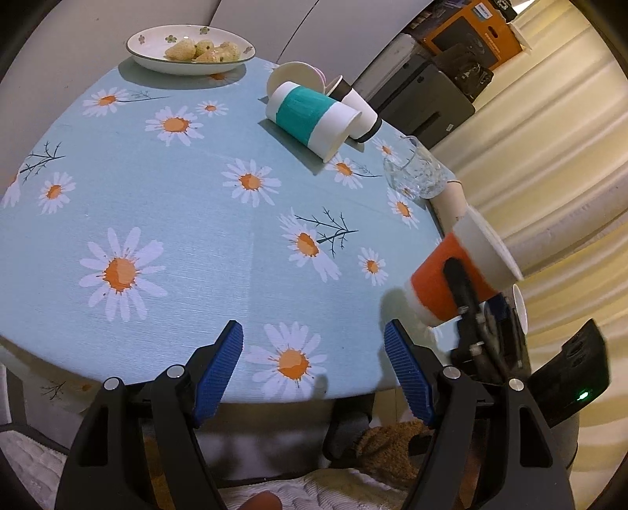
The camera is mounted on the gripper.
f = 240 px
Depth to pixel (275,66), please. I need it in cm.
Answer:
33.0 centimetres
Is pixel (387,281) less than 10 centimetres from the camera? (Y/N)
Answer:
N
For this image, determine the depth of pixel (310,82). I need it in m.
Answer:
0.235 metres
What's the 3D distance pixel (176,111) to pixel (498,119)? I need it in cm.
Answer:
134.0 centimetres
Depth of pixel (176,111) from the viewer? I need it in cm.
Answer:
18.7 centimetres
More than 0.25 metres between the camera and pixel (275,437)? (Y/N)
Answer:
Y
